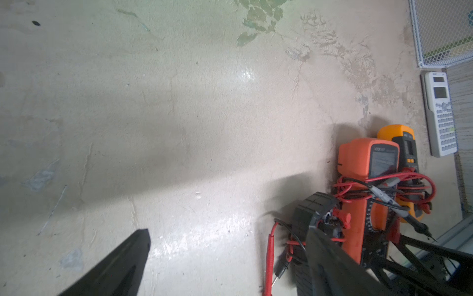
**The orange multimeter seen at (368, 156): still ahead of the fingertips after they advance 0.2 m in the direction they face? (Y/N)**
N.

**Exercise: find the lateral displacement from the fingertips to the orange multimeter seen at (368, 156). [m] Number only. Use signs: + is right.**
0.177

